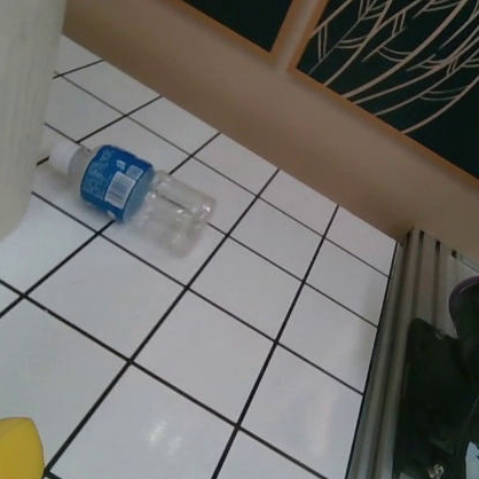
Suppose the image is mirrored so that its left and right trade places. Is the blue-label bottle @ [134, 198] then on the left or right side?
right
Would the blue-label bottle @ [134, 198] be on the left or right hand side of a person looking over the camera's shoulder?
left
